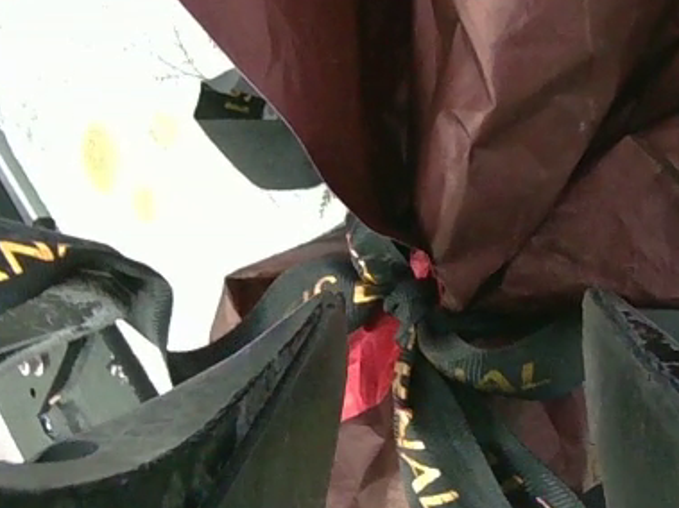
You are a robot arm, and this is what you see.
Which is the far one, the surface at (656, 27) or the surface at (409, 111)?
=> The surface at (409, 111)
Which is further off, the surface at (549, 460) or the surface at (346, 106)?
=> The surface at (549, 460)
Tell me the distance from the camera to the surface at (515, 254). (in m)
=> ~0.150 m
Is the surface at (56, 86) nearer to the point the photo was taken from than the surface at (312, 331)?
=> No
